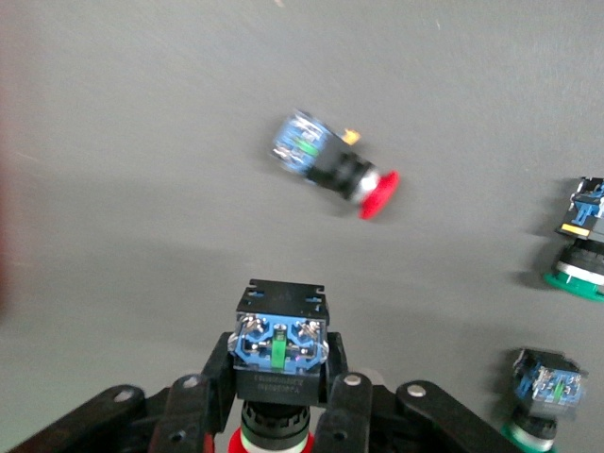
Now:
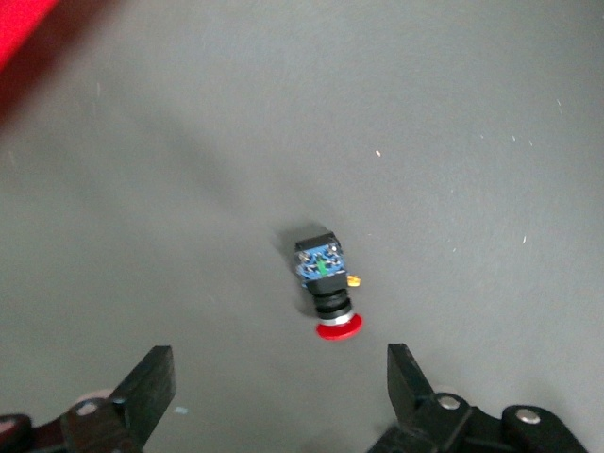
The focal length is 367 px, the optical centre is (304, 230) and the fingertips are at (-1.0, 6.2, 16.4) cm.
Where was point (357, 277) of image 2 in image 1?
[350, 131]
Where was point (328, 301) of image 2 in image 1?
[339, 174]
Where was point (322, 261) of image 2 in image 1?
[303, 141]
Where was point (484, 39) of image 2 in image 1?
out of view
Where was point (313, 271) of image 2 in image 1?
[303, 158]
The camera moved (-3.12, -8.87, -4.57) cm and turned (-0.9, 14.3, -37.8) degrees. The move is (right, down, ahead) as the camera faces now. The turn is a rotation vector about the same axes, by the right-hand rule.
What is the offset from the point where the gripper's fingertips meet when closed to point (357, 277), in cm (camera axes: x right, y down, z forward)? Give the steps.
Same point in image 1: (350, 131)
Lens distortion: small
With the camera's turn undone = (350, 131) rotated by (0.9, -14.3, 37.8) degrees = (317, 147)
Shift in y = 147 - 277 = -130 px
Pixels from centre = 147 - 230 = -83 px
Depth = (focal length * move down - pixels from centre * move ahead) / shift = (367 * (-8.87) - (-83) * (-4.57)) / (-130) = (-3255.29 - 379.31) / (-130) = -3634.6 / (-130) = 28.0 cm
Right of the camera = (x - centre x) * depth / focal length = (357 - 304) * 28.0 / 367 = 4.0 cm
Down from the camera = (y - centre y) * depth / focal length = (277 - 230) * 28.0 / 367 = 3.6 cm
From the fingertips = (right, down, depth) - fingertips = (4.0, 3.6, 28.0) - (-1.0, 6.2, 16.4) = (5.0, -2.6, 11.6) cm
Between the fingers? no
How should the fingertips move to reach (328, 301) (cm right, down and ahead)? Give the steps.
Same point in image 1: (339, 174)
Lens distortion: small
With the camera's turn undone = (339, 174) rotated by (0.9, -14.3, 37.8) degrees = (282, 173)
Shift in y = 173 - 301 = -128 px
Pixels from centre = 173 - 230 = -57 px
Depth = (focal length * move down - pixels from centre * move ahead) / shift = (367 * (-8.87) - (-57) * (-4.57)) / (-128) = (-3255.29 - 260.49) / (-128) = -3515.78 / (-128) = 27.5 cm
Right of the camera = (x - centre x) * depth / focal length = (328 - 304) * 27.5 / 367 = 1.8 cm
Down from the camera = (y - centre y) * depth / focal length = (301 - 230) * 27.5 / 367 = 5.3 cm
From the fingertips = (right, down, depth) - fingertips = (1.8, 5.3, 27.5) - (-1.0, 6.2, 16.4) = (2.8, -0.9, 11.1) cm
Between the fingers? no
